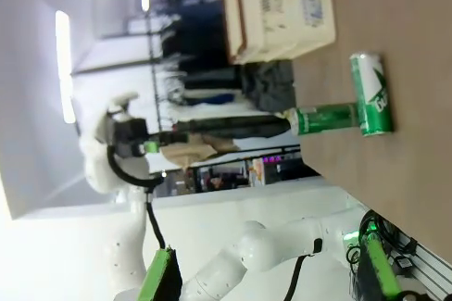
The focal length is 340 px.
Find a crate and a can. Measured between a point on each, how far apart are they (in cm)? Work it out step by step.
Crate: at (278, 1), depth ≈ 64.3 cm
Can: at (374, 116), depth ≈ 48.9 cm
Gap across the image ≈ 28.5 cm
Depth gap = 64.3 - 48.9 = 15.4 cm
Distance = √(gap across the image² + depth gap²) = √(28.5² + 15.4²) = 32.4 cm
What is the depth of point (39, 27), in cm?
217.8
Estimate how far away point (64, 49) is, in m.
2.311
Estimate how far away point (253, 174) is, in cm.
257.6
